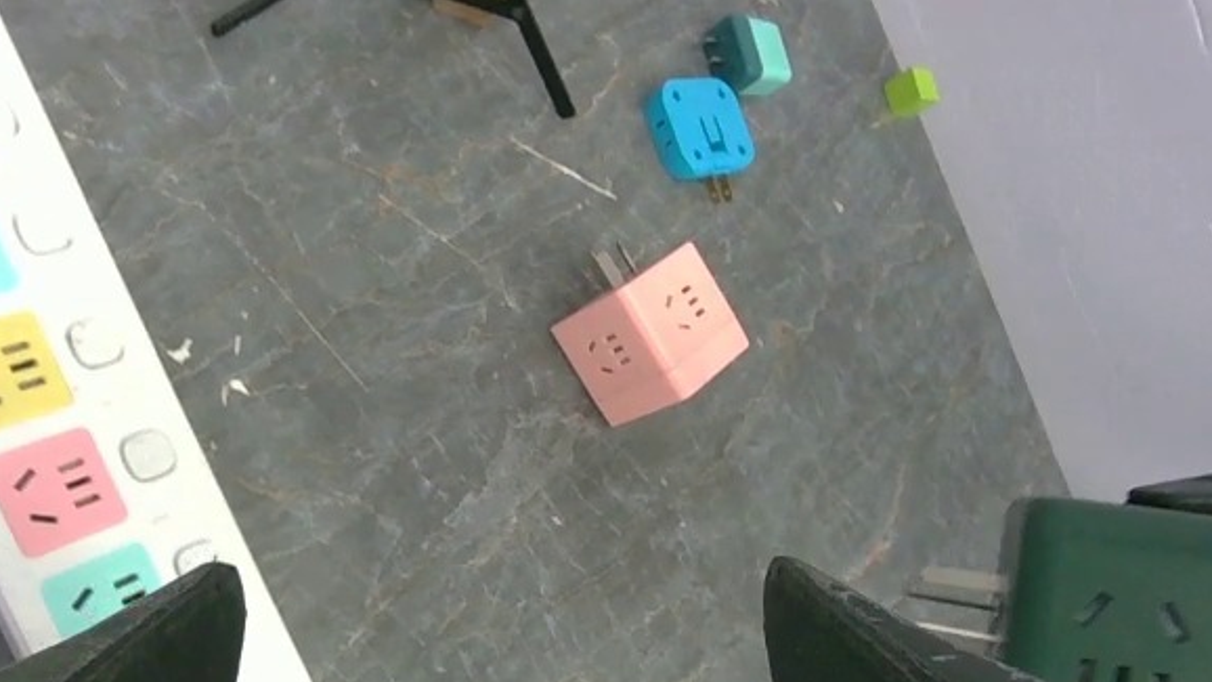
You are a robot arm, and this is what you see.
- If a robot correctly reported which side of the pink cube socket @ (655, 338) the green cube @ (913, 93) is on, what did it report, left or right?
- right
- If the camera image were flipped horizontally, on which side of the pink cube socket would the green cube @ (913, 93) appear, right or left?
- left
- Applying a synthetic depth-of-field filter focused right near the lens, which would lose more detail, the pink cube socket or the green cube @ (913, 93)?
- the green cube
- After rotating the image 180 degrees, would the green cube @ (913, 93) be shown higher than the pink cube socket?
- no
